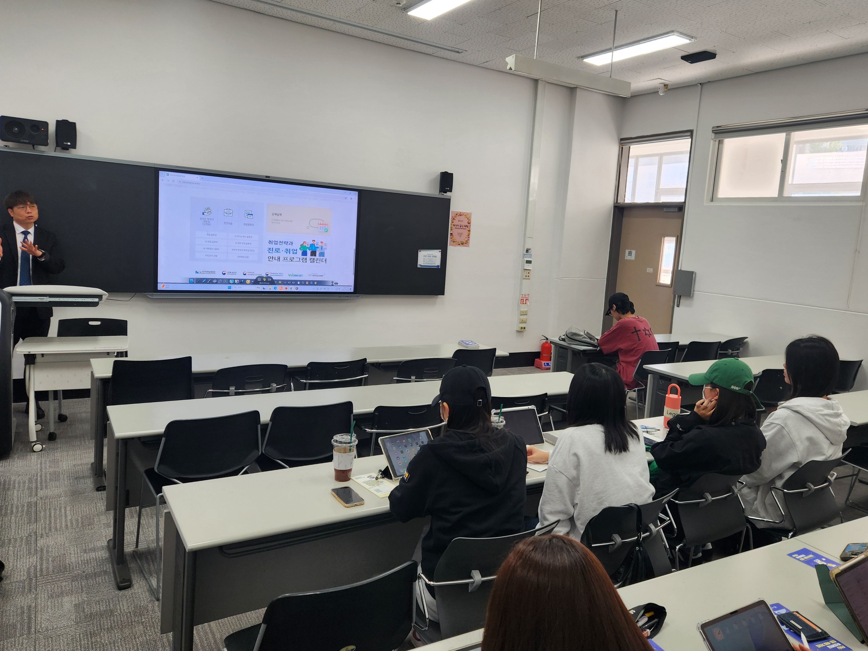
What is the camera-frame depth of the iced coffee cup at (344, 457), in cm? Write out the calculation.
Opposite edges: (344, 433), (344, 481)
True size parallel to the image plane ≈ 18.0 cm
Apparent size = 481 - 433 = 48 px
Focal length ≈ 580 px
Distance from the camera = focal length · true size / apparent size = 580 · 18.0 / 48 = 217.5 cm
